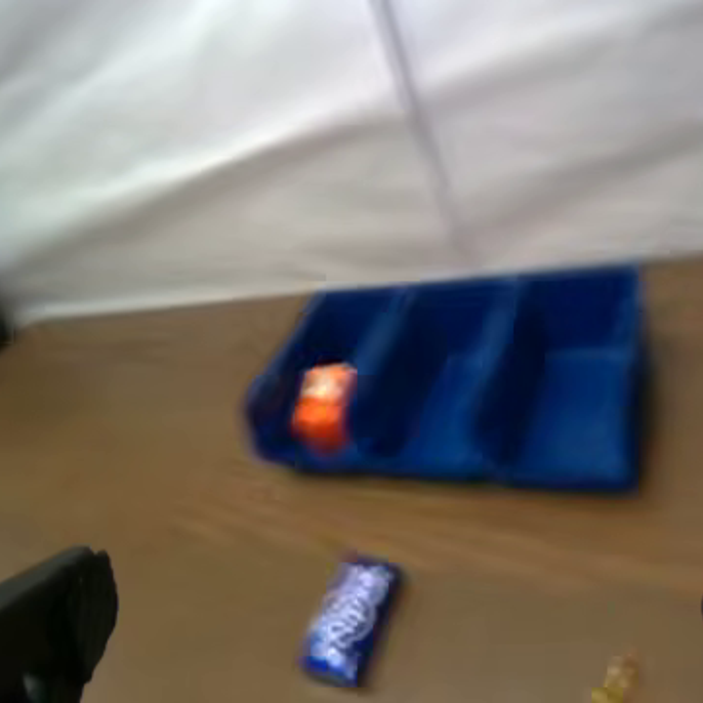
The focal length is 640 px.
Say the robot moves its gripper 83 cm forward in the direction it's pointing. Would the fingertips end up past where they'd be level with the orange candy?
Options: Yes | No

Yes

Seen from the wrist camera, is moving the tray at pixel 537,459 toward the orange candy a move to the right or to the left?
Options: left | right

left

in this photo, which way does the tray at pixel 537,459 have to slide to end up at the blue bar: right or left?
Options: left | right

left

